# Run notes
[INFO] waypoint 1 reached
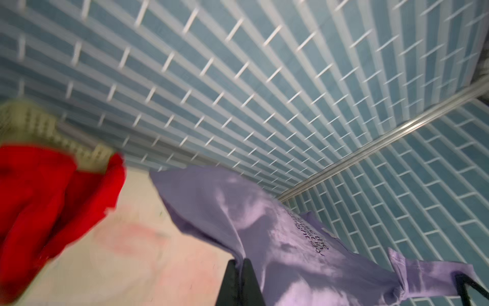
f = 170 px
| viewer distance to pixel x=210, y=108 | 43.4 cm |
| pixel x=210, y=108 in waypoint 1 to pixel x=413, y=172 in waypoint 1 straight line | 71.9 cm |
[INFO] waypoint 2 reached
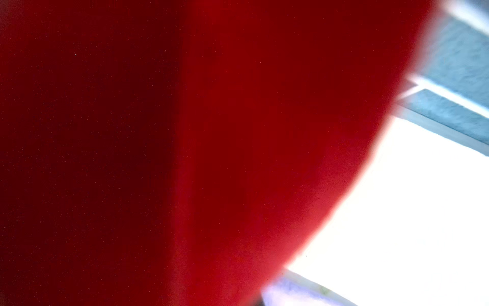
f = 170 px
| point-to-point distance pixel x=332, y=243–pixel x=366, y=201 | 3.8 cm |
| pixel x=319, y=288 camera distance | 10.9 cm |
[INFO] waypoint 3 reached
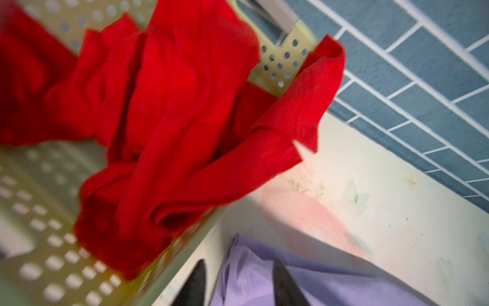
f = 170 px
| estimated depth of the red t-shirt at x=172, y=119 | 13.0 cm |
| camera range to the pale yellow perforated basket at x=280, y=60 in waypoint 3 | 21.9 cm |
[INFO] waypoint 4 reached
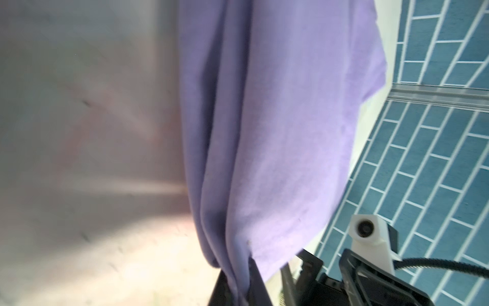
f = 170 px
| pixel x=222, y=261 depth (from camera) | 7.9 cm |
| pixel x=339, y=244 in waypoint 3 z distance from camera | 23.2 cm |
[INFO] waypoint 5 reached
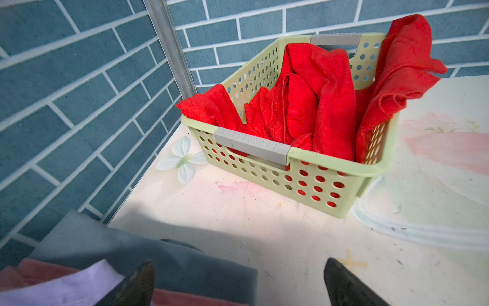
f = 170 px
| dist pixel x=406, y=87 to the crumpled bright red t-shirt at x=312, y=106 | 9.6 cm |
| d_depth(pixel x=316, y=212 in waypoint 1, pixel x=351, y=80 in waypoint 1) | 32.8 cm |
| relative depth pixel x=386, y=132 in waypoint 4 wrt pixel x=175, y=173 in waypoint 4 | 40.6 cm |
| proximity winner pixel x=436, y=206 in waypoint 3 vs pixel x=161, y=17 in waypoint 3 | pixel x=161, y=17 in waypoint 3 |
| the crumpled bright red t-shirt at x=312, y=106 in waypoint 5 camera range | 23.4 cm |
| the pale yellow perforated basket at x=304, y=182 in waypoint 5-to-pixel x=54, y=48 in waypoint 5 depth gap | 4.7 cm |
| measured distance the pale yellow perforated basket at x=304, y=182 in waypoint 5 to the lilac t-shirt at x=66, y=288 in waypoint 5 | 20.1 cm |
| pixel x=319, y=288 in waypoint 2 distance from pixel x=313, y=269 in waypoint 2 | 1.1 cm |
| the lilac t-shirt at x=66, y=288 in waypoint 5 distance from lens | 11.6 cm |
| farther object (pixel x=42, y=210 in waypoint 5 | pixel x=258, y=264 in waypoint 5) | pixel x=42, y=210 in waypoint 5 |
